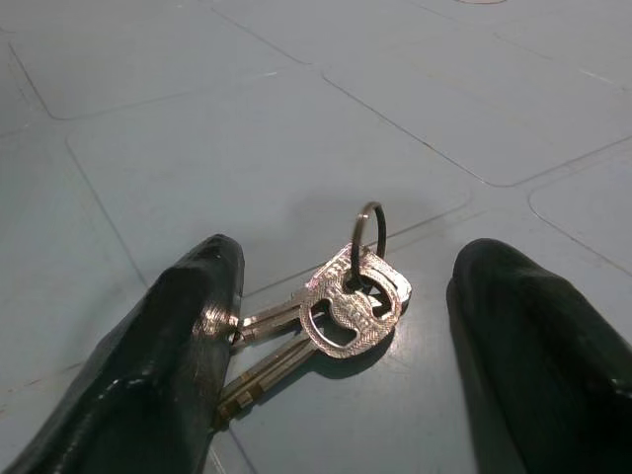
Input: How far is the keys @ (332, 315) from where the picture was taken?
[A] 0.094 m
[B] 0.051 m
[C] 0.015 m
[D] 0.027 m
Output: [A] 0.094 m
Input: Along the viewing direction, how far away is point (159, 136)?
[A] 0.045 m
[B] 0.083 m
[C] 0.273 m
[D] 0.150 m
Output: [D] 0.150 m
Input: Give the depth of point (219, 275) relative to the camera.
[A] 0.252 m
[B] 0.087 m
[C] 0.051 m
[D] 0.148 m
Output: [B] 0.087 m
Input: the depth at point (451, 394)?
[A] 0.044 m
[B] 0.164 m
[C] 0.085 m
Output: [C] 0.085 m
Input: Is point (39, 43) nearer than 0.4 m to the camera or not?
[A] Yes
[B] No
Output: [A] Yes
Input: Which is more close to camera, point (301, 389) or point (584, 108)?
[A] point (301, 389)
[B] point (584, 108)
Output: [A] point (301, 389)
Input: Say how far the keys @ (332, 315) is from point (159, 136).
[A] 0.015 m
[B] 0.053 m
[C] 0.100 m
[D] 0.028 m
Output: [C] 0.100 m
